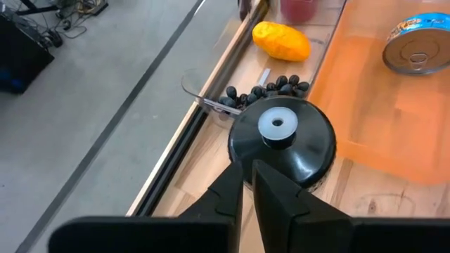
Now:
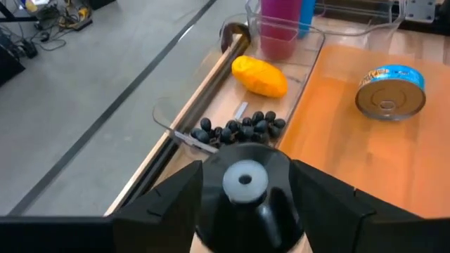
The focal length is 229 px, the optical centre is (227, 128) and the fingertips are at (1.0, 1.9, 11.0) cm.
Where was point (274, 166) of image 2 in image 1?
[303, 115]
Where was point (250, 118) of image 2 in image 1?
[274, 83]
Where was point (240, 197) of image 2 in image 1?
[274, 136]
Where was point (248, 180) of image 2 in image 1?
[280, 122]
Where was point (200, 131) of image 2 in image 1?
[227, 99]
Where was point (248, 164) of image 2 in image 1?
[280, 110]
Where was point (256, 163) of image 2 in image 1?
[287, 109]
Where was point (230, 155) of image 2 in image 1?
[262, 107]
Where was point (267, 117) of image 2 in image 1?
[291, 81]
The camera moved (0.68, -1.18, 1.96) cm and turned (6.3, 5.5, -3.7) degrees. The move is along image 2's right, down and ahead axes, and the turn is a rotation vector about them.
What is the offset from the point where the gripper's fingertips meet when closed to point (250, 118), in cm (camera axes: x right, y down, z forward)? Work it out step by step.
In image 1: (274, 83)
Lens distortion: small
Corrected for the turn = (274, 83) rotated by (-6.3, -5.5, 3.7) degrees = (253, 112)
Parallax in y = 112 - 118 = -6 px, too small to triangulate
Depth: about 36.7 cm
Right of the camera = (x - centre x) * depth / focal length = (250 - 227) * 36.7 / 229 = 3.7 cm
Down from the camera = (y - centre y) * depth / focal length = (118 - 128) * 36.7 / 229 = -1.6 cm
From the fingertips = (right, down, depth) - fingertips = (3.7, -1.6, 36.7) - (1.0, 1.9, 11.0) = (2.7, -3.5, 25.7) cm
If I closed now, would that point be between the fingertips? no
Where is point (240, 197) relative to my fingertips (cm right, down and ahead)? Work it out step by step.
In image 1: (274, 136)
Lens distortion: small
Corrected for the turn = (274, 136) rotated by (-6.3, -5.5, 3.7) degrees = (250, 163)
Parallax in y = 163 - 197 = -34 px
Pixels from centre = 163 - 128 = 35 px
Depth = (focal length * move down - pixels from centre * move ahead) / parallax = (229 * (-1.18) - 35 * 1.96) / (-34) = (-270.22 - 68.6) / (-34) = -338.82 / (-34) = 10.0 cm
Right of the camera = (x - centre x) * depth / focal length = (240 - 227) * 10.0 / 229 = 0.6 cm
Down from the camera = (y - centre y) * depth / focal length = (197 - 128) * 10.0 / 229 = 3.0 cm
From the fingertips = (right, down, depth) - fingertips = (0.6, 3.0, 10.0) - (1.0, 1.9, 11.0) = (-0.4, 1.1, -1.0) cm
If I closed now, would that point be between the fingertips? yes
